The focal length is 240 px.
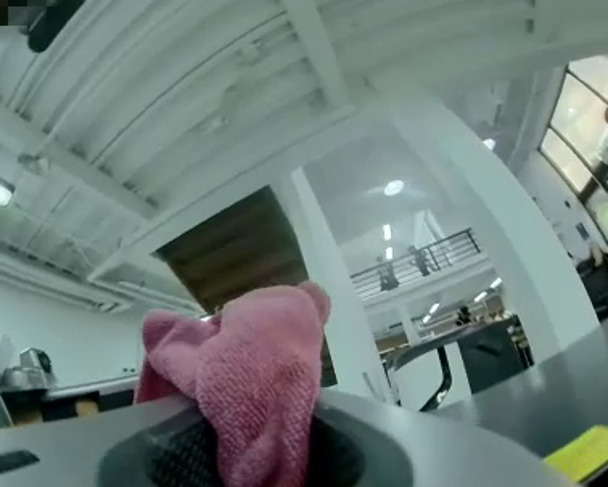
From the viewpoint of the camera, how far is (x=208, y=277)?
93.72 inches

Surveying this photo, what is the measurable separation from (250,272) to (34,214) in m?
2.131

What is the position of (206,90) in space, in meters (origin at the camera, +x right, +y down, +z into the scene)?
(-0.560, -0.960, 1.293)

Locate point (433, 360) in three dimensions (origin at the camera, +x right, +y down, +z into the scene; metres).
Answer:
(0.715, 0.608, 1.180)

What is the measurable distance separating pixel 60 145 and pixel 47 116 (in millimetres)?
227

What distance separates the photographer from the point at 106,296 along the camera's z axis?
2.077 m

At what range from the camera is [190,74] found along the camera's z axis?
45.90 inches

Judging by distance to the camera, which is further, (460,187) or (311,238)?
(311,238)

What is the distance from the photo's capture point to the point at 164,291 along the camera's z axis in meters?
2.660

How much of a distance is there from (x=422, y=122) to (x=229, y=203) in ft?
4.538

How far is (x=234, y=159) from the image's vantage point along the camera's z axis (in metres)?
1.629

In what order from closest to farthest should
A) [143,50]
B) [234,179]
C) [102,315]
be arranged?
[143,50] < [234,179] < [102,315]

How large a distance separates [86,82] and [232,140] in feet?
3.381

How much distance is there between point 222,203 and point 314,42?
122.4 cm

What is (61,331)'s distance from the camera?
67.60 inches

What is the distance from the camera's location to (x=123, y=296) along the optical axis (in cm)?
226.7

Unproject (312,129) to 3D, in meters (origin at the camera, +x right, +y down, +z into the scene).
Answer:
(0.073, -0.732, 1.512)

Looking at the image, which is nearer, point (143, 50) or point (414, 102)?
point (143, 50)

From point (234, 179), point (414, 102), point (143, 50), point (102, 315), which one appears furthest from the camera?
point (102, 315)

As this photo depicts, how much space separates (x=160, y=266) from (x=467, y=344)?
2.552m

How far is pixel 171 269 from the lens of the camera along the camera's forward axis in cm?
214.1

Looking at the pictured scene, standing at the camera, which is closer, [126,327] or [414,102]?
[414,102]

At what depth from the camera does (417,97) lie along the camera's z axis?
1338 millimetres
